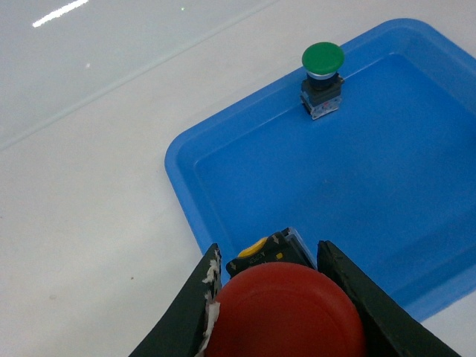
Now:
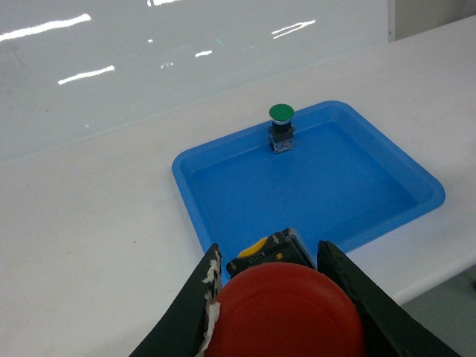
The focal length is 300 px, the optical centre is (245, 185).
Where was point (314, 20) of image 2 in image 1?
out of view
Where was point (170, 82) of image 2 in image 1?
[147, 19]
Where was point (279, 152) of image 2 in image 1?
[318, 118]
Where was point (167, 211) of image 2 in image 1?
[169, 227]
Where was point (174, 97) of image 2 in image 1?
[157, 41]
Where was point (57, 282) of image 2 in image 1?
[43, 341]
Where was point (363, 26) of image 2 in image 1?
out of view
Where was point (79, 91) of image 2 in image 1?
[19, 53]
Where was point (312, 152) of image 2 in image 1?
[370, 112]
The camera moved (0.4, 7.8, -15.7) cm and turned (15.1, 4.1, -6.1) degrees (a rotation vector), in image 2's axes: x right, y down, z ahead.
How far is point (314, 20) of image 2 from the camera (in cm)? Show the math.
In image 1: out of view, so can't triangulate
Depth by eye ≈ 66.6 cm
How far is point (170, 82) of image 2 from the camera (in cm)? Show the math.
In image 1: (147, 19)
Lens distortion: small
With the camera's turn undone = (147, 19) rotated by (-15.1, -4.1, 6.1) degrees = (147, 99)
Parallax in x = 147 - 170 = -23 px
Pixels from centre = 147 - 245 = -98 px
Depth = (focal length · move right - pixels from centre · move ahead) / parallax = (300 · 0.4 - (-98) · (-15.7)) / (-23) = (120 - 1538.6) / (-23) = -1418.6 / (-23) = 61.7 cm
